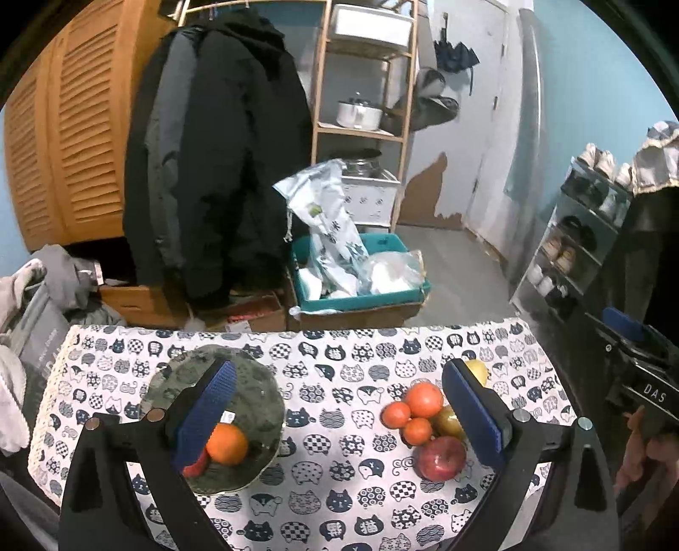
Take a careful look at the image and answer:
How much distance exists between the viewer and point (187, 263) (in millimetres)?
558

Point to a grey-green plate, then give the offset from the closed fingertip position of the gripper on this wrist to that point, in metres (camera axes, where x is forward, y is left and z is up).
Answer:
(255, 407), offset (0.237, 0.130, -0.158)

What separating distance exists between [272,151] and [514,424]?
0.648 meters

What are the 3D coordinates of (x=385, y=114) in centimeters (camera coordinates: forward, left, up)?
(81.3, -18.0, 64.5)

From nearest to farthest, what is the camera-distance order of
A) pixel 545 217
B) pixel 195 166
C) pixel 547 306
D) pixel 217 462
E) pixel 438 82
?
pixel 217 462 → pixel 195 166 → pixel 438 82 → pixel 547 306 → pixel 545 217

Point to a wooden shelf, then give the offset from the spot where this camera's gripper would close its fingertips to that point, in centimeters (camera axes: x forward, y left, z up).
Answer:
(360, 133), offset (57.6, -7.2, 50.6)

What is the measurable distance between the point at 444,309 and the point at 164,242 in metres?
1.163

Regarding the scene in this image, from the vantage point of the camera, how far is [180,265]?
58.7 cm

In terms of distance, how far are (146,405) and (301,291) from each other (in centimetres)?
43.1

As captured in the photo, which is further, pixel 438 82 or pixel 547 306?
pixel 547 306

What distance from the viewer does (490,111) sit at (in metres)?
1.297

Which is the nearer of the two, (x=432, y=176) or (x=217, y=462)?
(x=217, y=462)

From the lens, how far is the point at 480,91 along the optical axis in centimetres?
119.7

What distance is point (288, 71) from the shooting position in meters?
0.638

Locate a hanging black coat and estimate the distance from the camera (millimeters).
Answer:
[212, 170], 473 millimeters

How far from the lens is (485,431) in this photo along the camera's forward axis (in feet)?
0.216

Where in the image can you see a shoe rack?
(573, 237)

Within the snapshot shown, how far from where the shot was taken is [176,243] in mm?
547

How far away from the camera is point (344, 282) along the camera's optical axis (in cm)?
67.4

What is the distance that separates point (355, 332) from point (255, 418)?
24.5 cm

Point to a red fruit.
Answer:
(195, 466)

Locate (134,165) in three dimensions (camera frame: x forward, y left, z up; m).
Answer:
(0.435, 0.489, 0.291)
